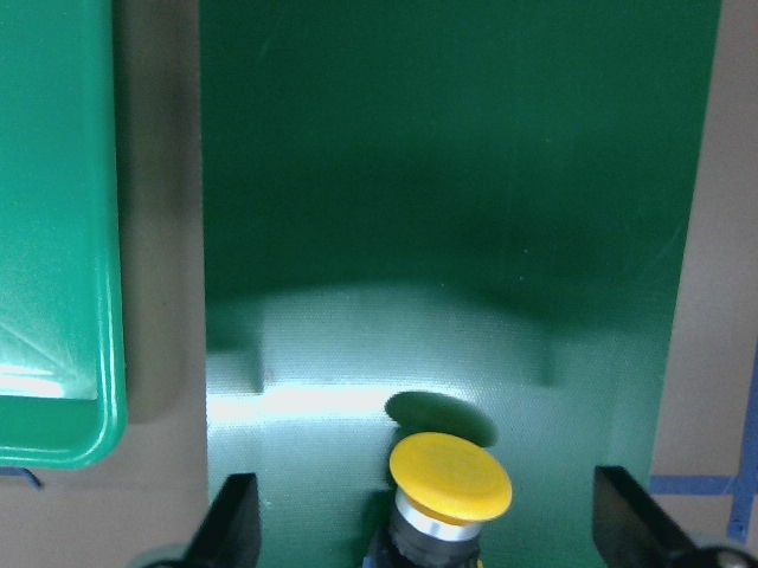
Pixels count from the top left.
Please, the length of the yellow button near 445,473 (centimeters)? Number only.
3.8
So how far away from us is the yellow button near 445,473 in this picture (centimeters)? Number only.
16.8
